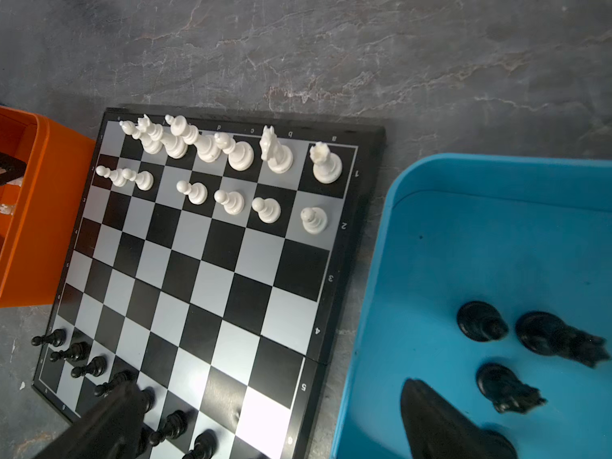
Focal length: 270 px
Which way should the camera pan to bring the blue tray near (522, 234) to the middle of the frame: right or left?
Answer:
right
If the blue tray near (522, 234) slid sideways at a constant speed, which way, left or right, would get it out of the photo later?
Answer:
left
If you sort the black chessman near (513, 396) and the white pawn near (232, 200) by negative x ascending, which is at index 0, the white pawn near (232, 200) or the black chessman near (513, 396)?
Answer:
the black chessman
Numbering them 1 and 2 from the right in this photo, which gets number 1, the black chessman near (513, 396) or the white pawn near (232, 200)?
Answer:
the black chessman
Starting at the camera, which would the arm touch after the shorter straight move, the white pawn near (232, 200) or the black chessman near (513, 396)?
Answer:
the black chessman
